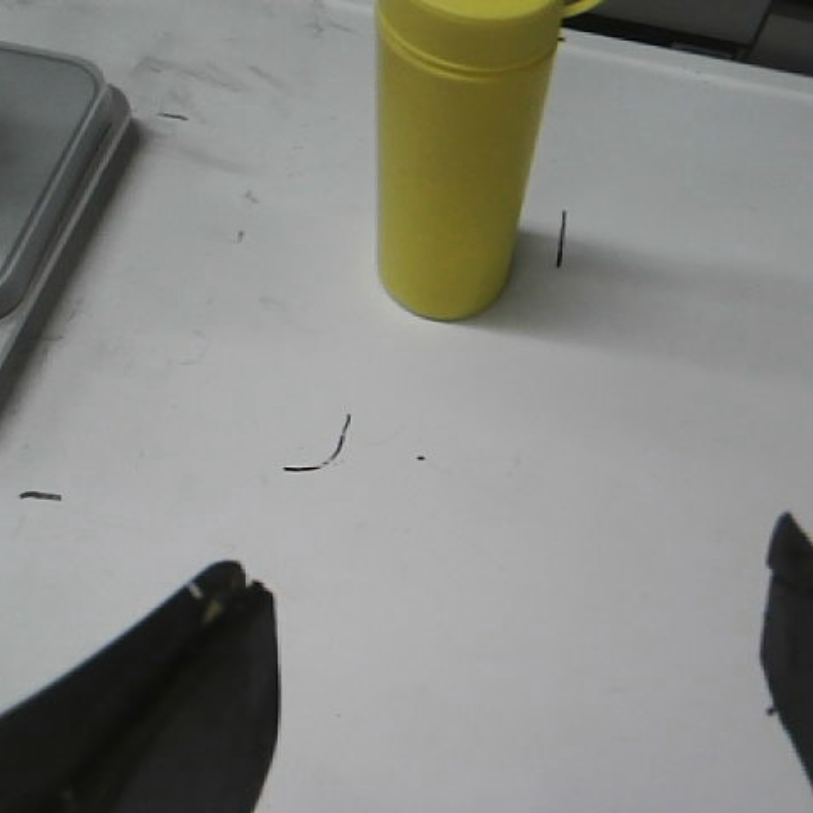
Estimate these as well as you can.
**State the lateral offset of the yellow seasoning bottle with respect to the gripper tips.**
1.6 cm to the left.

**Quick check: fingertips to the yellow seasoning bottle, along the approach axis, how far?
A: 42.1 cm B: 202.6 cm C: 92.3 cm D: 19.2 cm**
D

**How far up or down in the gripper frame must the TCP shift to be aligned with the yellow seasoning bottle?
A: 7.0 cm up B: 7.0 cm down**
A

